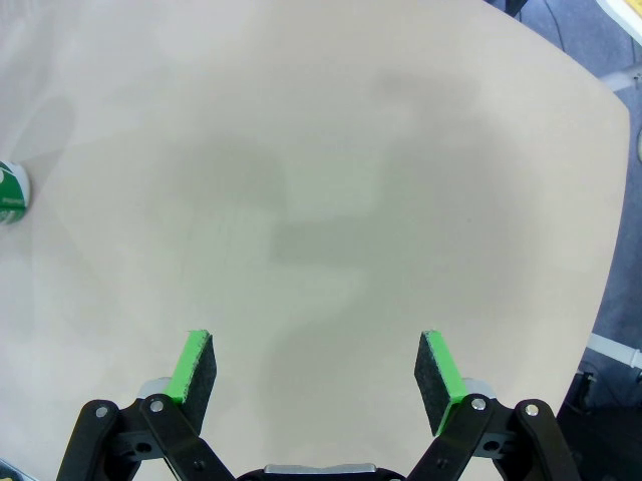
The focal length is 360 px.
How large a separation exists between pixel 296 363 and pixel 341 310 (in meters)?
0.052

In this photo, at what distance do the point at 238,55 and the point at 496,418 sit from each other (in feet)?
0.889

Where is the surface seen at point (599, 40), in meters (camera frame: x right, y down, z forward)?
(1.417, -1.062, 1.220)

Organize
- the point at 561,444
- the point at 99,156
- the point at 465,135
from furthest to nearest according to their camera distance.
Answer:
the point at 465,135 > the point at 99,156 > the point at 561,444

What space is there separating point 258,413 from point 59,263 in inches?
7.81

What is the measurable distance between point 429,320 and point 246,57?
245 mm

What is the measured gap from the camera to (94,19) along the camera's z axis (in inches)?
8.72

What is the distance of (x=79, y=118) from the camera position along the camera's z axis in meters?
0.228

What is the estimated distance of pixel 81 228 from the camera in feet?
0.768

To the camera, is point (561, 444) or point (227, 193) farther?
point (227, 193)

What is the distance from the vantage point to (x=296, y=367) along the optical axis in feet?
0.850

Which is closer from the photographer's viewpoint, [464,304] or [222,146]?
[222,146]

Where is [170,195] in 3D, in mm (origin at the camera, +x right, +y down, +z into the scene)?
(-109, -37, 241)

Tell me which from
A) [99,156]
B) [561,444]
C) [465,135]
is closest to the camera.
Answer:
[561,444]

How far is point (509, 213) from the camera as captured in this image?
272 millimetres

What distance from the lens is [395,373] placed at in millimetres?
269

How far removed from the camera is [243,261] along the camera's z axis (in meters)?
0.250

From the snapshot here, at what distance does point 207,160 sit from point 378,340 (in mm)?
183

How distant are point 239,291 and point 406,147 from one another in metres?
0.162

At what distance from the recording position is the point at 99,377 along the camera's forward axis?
0.241m

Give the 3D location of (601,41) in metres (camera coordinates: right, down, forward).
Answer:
(1.434, -1.062, 1.222)

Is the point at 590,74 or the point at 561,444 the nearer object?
the point at 561,444

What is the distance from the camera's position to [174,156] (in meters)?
0.240
